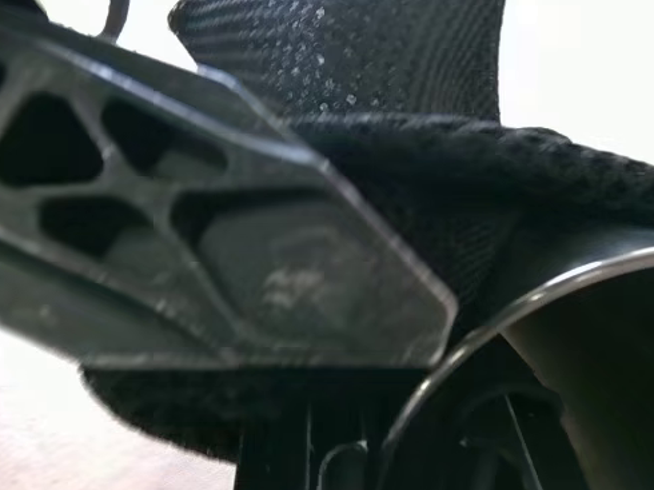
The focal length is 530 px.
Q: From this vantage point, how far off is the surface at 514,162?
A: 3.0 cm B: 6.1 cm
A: B
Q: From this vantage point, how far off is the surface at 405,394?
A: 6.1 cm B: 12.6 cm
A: A
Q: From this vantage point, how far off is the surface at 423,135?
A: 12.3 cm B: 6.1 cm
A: B
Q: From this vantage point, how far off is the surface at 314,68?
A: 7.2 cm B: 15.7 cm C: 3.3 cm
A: A
